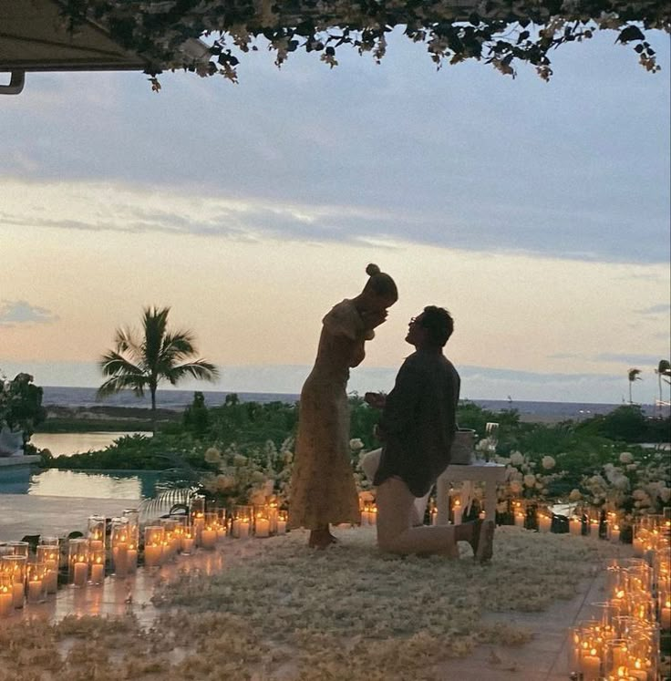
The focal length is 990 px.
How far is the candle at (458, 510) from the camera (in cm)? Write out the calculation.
Endpoints: (458, 499), (455, 524)
Physical size ≈ 15.6 cm
Size in the image = √((458 − 455)² + (524 − 499)²) = 25 px
Depth = focal length × physical size / size in the image = 990 × 15.6 / 25 = 617.8 cm
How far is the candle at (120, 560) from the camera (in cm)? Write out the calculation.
Endpoints: (119, 544), (121, 576)
Physical size ≈ 14.4 cm
Size in the image = √((121 − 119)² + (576 − 544)²) = 32 px
Depth = focal length × physical size / size in the image = 990 × 14.4 / 32 = 445.5 cm
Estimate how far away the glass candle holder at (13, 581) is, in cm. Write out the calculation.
Endpoints: (12, 555), (12, 610)
Physical size ≈ 21.3 cm
Size in the image = 610 − 555 = 55 px
Depth = focal length × physical size / size in the image = 990 × 21.3 / 55 = 383.4 cm
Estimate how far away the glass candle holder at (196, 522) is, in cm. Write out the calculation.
Endpoints: (199, 494), (195, 545)
Physical size ≈ 27.6 cm
Size in the image = √((199 − 195)² + (545 − 494)²) = 51 px
Depth = focal length × physical size / size in the image = 990 × 27.6 / 51 = 535.8 cm
